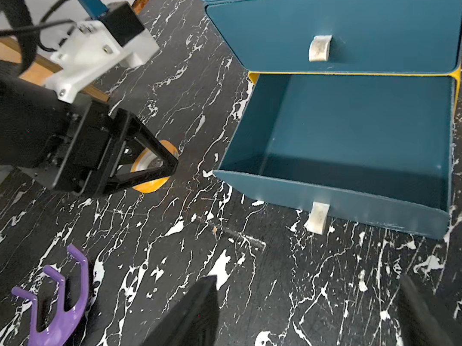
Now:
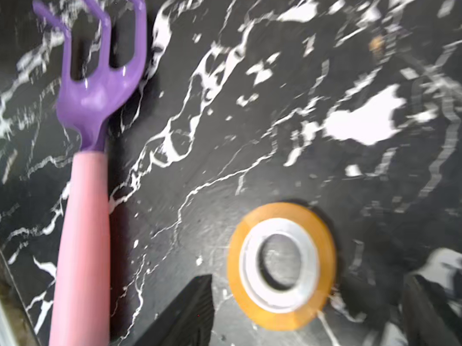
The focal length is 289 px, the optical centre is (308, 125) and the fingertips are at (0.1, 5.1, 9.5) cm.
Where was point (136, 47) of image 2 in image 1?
[82, 288]
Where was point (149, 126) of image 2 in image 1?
[92, 340]
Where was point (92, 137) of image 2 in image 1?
out of view
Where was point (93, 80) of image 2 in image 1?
[53, 324]
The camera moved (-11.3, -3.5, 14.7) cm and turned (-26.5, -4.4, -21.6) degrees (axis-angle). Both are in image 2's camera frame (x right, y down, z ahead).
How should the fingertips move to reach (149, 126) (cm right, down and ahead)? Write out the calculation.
In image 1: (92, 340)
Lens distortion: small
With the camera's turn undone = (92, 340) rotated by (26.5, 4.4, 21.6) degrees = (121, 105)
Disparity in x = 121 − 149 = -28 px
Pixels from centre = 121 − 308 = -187 px
Depth = (focal length × move right − pixels from centre × move ahead) ÷ disparity = (289 × (-11.3) − (-187) × 14.7) ÷ (-28) = (-3265.7 − (-2748.9)) ÷ (-28) = -516.8 ÷ (-28) = 18.5 cm
Right of the camera = (x − centre x) × depth ÷ focal length = (149 − 308) × 18.5 ÷ 289 = -10.2 cm
Down from the camera = (y − centre y) × depth ÷ focal length = (126 − 125) × 18.5 ÷ 289 = 0.1 cm
From the fingertips = (right, down, depth) − fingertips = (-10.2, 0.1, 18.5) − (0.1, 5.1, 9.5) = (-10.3, -5.0, 9.0) cm
Would closing now pinch that exact spot? no
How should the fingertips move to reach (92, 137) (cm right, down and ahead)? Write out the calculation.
In image 1: out of view, so can't triangulate
Depth by eye ≈ 18.0 cm
Right of the camera = (x − centre x) × depth ÷ focal length = (92 − 308) × 18.0 ÷ 289 = -13.5 cm
Down from the camera = (y − centre y) × depth ÷ focal length = (137 − 125) × 18.0 ÷ 289 = 0.7 cm
From the fingertips = (right, down, depth) − fingertips = (-13.5, 0.7, 18.0) − (0.1, 5.1, 9.5) = (-13.6, -4.4, 8.5) cm
Would closing now pinch that exact spot? no
